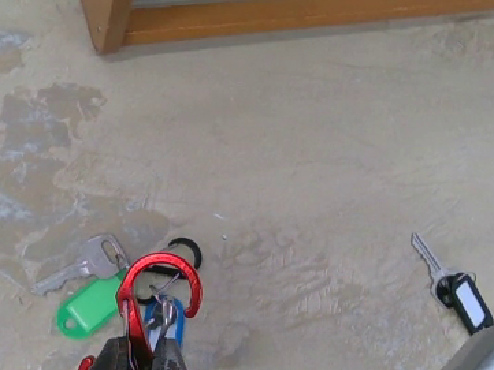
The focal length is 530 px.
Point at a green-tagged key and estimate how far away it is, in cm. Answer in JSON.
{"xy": [89, 307], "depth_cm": 28.5}
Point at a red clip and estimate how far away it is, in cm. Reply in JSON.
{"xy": [141, 352], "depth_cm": 13.0}
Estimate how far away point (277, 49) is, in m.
0.353
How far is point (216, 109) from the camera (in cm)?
33.2
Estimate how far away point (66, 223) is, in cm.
29.4
